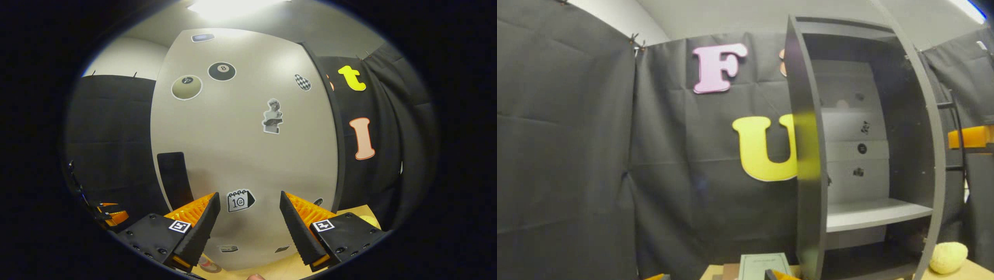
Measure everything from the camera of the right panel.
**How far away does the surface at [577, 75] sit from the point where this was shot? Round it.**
The camera is 26 inches from the surface at [577, 75].

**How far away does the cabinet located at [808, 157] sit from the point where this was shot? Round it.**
The camera is 24 inches from the cabinet located at [808, 157].

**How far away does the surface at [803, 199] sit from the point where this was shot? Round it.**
The camera is 26 inches from the surface at [803, 199].

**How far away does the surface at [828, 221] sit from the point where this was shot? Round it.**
The camera is 20 inches from the surface at [828, 221].

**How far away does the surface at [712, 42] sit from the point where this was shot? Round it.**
The camera is 45 inches from the surface at [712, 42].

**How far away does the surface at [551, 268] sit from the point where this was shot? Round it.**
The camera is 14 inches from the surface at [551, 268].

